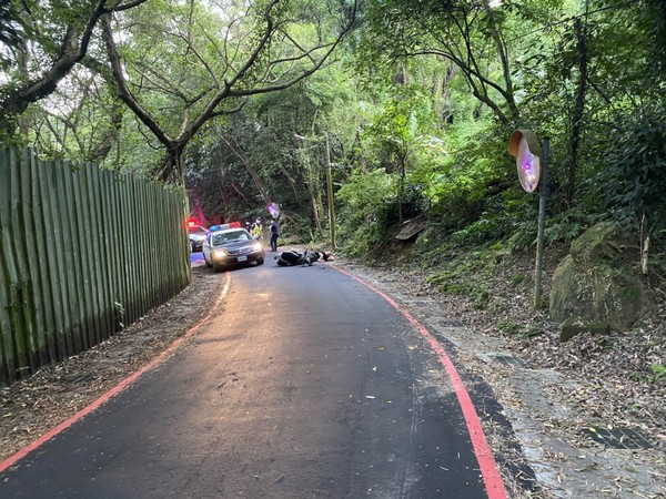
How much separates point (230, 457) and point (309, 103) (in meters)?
25.4

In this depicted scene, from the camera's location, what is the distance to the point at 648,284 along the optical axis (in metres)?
5.96

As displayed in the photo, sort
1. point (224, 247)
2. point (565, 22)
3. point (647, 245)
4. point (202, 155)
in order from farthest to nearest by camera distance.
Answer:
point (202, 155) → point (224, 247) → point (565, 22) → point (647, 245)

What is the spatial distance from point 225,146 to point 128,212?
27.4 m

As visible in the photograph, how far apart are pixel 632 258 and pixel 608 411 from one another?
2.80 metres

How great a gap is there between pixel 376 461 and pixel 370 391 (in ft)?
4.37

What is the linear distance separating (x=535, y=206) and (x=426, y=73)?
598 inches

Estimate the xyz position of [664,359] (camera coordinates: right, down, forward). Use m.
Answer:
(3.27, 1.09, 4.88)

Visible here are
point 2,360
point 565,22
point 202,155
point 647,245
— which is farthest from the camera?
point 202,155

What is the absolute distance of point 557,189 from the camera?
367 inches

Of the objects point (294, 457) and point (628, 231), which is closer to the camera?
point (294, 457)

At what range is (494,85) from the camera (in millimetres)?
11406

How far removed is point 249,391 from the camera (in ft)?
16.3

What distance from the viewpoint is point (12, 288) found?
5.14 metres

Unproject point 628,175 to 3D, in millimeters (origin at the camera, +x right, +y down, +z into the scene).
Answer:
(3982, -994, 6660)

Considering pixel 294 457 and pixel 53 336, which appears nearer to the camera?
pixel 294 457

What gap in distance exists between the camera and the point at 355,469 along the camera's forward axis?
11.3 ft

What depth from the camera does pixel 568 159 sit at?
8578mm

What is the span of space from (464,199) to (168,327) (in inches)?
372

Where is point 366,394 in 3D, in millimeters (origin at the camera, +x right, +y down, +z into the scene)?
(330, 1411, 4820)

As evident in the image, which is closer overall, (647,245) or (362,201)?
(647,245)

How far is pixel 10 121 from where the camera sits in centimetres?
857

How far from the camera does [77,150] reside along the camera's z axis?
18031 millimetres
